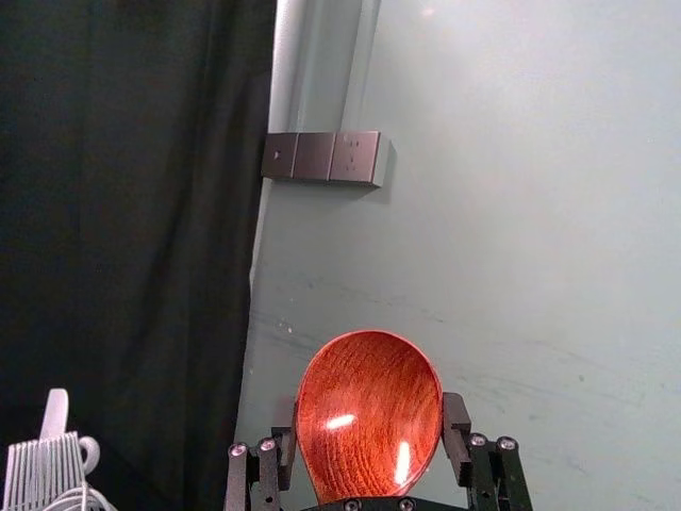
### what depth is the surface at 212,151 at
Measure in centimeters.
80.3

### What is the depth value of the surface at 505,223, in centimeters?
60.3

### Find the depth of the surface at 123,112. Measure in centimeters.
70.5

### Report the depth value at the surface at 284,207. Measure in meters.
0.842

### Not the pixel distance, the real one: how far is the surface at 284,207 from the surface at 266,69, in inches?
10.5

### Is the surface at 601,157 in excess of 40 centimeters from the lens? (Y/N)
Y

